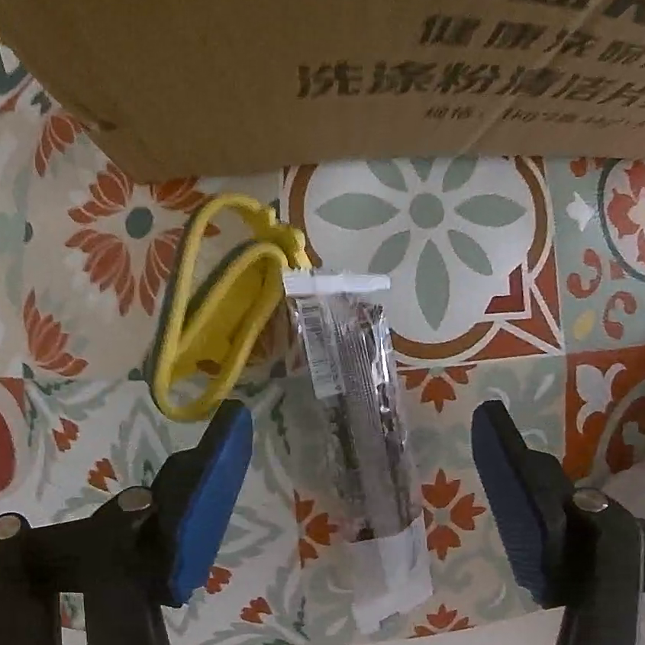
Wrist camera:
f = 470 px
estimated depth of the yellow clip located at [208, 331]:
118 mm.
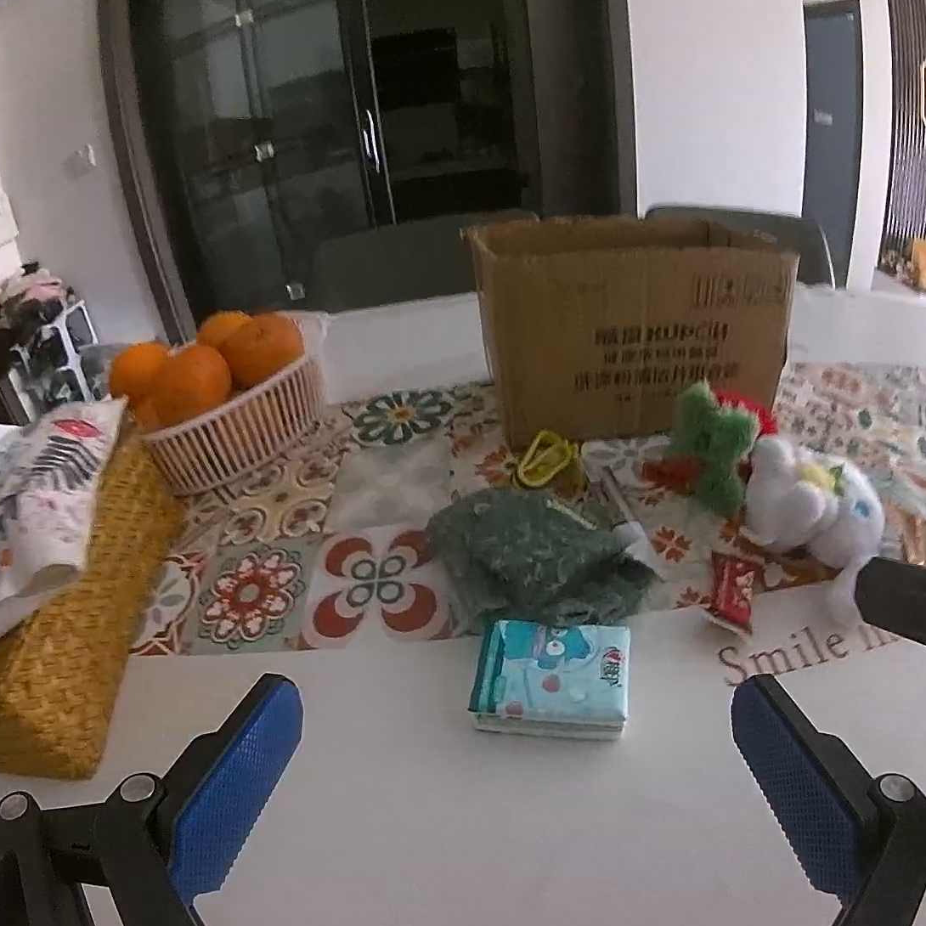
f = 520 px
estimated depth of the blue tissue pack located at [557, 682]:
226 mm.
